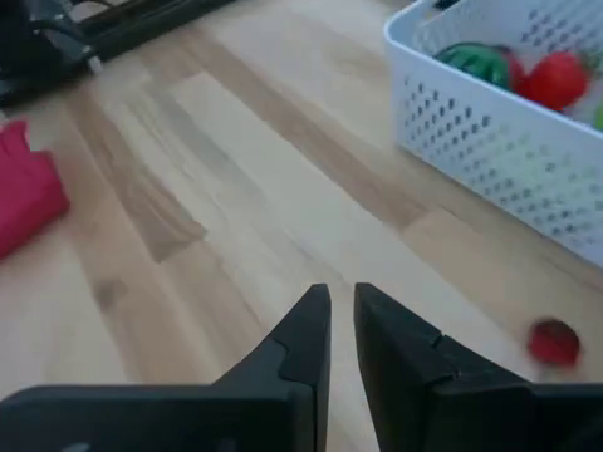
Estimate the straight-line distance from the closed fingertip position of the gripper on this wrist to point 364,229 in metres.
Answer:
0.157

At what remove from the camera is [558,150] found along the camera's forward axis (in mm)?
197

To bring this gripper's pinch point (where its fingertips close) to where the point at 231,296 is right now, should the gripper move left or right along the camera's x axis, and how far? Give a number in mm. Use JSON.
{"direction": "left", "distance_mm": 53}

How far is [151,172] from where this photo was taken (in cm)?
32.4

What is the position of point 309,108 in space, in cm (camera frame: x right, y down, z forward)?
(0.7, -9.9, 34.5)

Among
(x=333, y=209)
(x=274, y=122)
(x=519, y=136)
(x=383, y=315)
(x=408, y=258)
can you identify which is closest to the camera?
(x=383, y=315)

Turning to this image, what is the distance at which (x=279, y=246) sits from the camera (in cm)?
26.3

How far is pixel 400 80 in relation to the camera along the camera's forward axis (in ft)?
0.837

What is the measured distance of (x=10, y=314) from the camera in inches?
10.27

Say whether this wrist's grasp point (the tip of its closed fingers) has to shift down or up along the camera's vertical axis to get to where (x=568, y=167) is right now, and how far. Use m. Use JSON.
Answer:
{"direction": "up", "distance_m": 0.048}

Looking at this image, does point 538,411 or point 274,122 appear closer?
point 538,411

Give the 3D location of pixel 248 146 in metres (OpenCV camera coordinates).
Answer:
(-0.043, -0.064, 0.327)

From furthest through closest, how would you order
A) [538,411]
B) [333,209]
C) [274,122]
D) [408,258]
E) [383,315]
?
1. [274,122]
2. [333,209]
3. [408,258]
4. [383,315]
5. [538,411]

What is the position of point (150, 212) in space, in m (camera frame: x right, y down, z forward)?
(-0.110, -0.010, 0.297)

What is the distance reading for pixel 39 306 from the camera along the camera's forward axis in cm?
26.1

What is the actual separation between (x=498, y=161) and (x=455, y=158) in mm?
31

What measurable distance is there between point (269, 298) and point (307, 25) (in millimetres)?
317

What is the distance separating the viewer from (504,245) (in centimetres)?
24.1

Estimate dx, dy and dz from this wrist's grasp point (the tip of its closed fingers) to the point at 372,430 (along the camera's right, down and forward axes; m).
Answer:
(0.022, 0.077, 0.082)

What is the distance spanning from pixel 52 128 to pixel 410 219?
1.107 ft

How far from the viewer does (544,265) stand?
23.0cm

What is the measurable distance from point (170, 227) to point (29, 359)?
11.4 centimetres

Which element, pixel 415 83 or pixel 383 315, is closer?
pixel 383 315

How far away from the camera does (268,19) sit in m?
0.449

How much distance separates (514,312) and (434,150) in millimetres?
115

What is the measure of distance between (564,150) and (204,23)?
41.1cm

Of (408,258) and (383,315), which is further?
(408,258)
